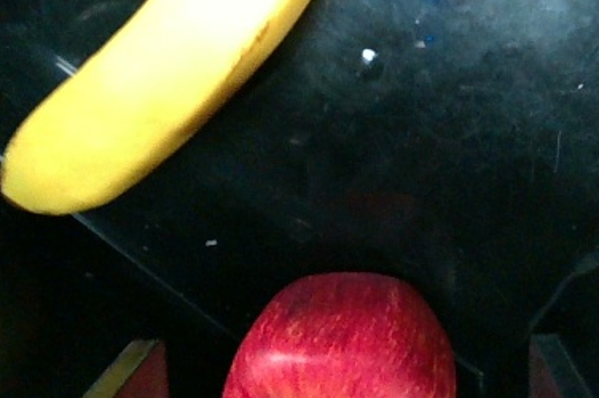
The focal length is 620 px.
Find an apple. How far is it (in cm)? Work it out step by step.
Pixel: (341, 381)
Endpoints: (227, 382), (454, 382)
Span in pixels = 454 − 227 = 227 px
True span ≈ 6.2 cm
Distance from the camera = focal length × true span ÷ span in pixels = 620 × 6.2 ÷ 227 = 16.9 cm
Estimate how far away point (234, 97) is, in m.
0.203
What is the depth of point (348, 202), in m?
0.208
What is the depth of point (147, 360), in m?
0.138
